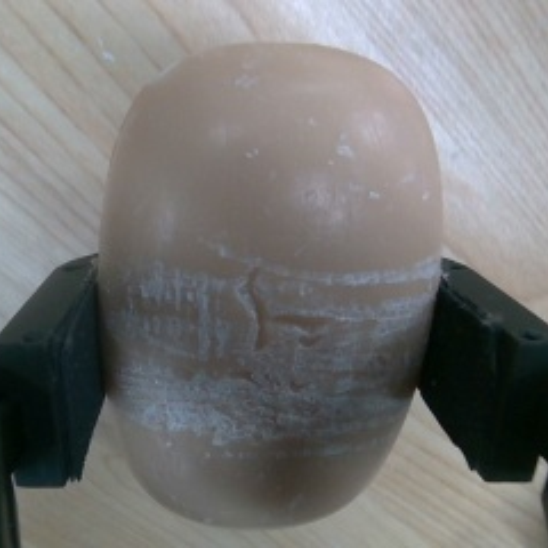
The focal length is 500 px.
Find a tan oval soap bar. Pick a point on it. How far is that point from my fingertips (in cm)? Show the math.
Where the fingertips would meet: pixel (269, 302), depth: about 11.2 cm
Tan oval soap bar: pixel (272, 229), depth: about 6.7 cm
Ahead = object depth - fingertip depth = 6.7 - 11.2 = -4.5 cm
Right of the fingertips: about -0.3 cm
Down from the fingertips: about -1.2 cm
Straight-line distance = sqrt(ahead^2 + right^2 + down^2) = sqrt((-4.5)^2 + (-0.3)^2 + (-1.2)^2) = 4.7 cm
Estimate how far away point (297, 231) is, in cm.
6.7
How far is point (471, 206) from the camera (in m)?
0.12
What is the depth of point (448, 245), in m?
0.13
